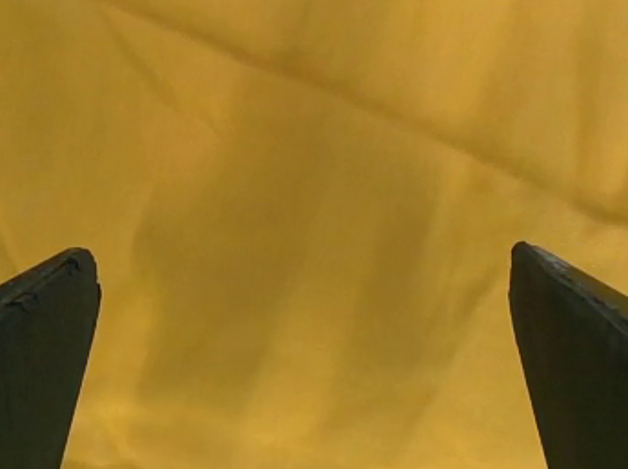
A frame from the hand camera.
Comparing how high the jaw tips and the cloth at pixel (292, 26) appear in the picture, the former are lower.
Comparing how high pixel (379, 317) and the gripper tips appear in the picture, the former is lower.
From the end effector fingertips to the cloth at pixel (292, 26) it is 6.6 cm.
